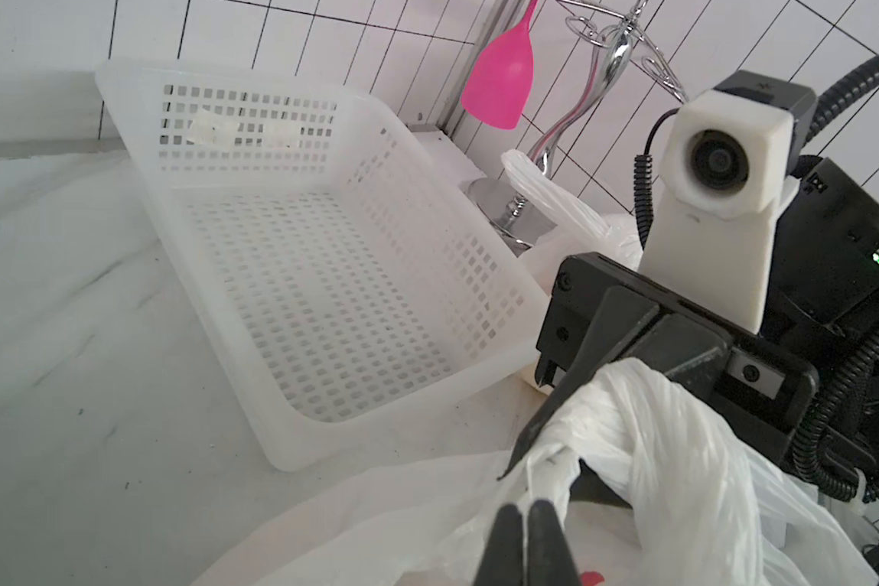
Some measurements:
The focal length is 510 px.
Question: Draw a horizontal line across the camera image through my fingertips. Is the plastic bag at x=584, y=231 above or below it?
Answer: Above.

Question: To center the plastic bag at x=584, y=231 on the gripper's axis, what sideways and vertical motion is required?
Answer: 7.3 cm to the right; 12.6 cm down.

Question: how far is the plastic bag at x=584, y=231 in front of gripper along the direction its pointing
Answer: Roughly 36.1 cm.

